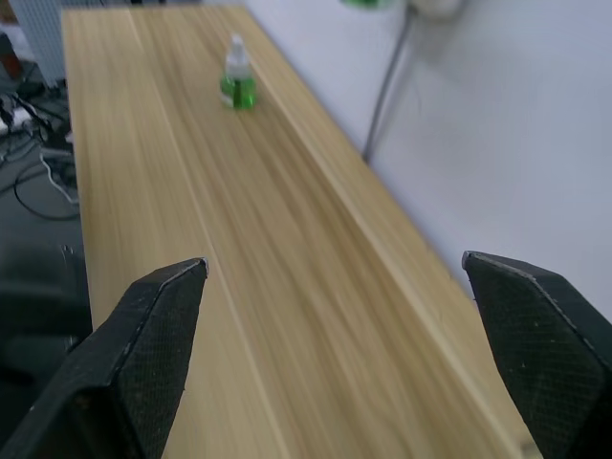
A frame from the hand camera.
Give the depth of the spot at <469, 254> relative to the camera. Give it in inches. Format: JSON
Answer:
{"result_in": 4.0}
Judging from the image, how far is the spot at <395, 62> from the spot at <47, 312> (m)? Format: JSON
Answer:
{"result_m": 0.432}
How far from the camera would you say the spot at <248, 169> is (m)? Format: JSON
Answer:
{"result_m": 0.385}
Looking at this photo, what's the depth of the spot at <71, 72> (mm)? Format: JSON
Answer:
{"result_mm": 464}
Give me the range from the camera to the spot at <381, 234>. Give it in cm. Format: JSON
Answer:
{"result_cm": 35.0}
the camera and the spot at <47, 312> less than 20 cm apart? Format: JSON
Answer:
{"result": false}
